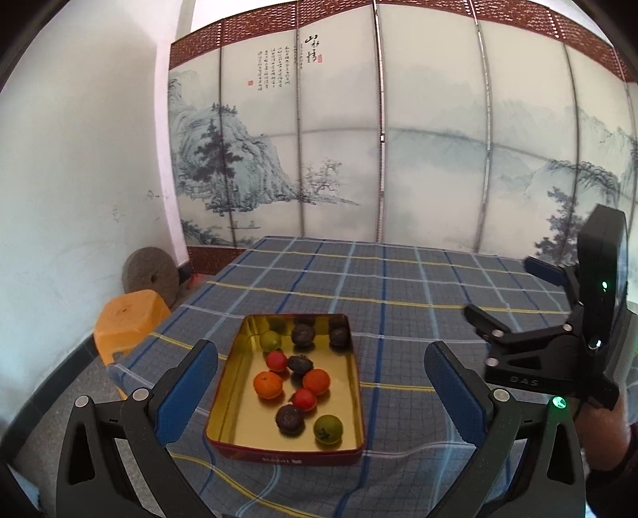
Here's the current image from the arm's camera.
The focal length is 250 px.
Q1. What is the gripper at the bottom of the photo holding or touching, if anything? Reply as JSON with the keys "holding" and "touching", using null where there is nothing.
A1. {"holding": null, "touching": null}

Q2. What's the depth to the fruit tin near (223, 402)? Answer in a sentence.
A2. The camera is separated from the fruit tin near (223, 402) by 273 mm.

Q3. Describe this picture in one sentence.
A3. A shallow golden tray with a dark red rim holds several small round fruit-like items on a table covered with a blue plaid cloth, with a folding screen painted with a misty landscape behind it.

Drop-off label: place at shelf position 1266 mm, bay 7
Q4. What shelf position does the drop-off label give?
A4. The label gives a shelf position of 1266 mm.

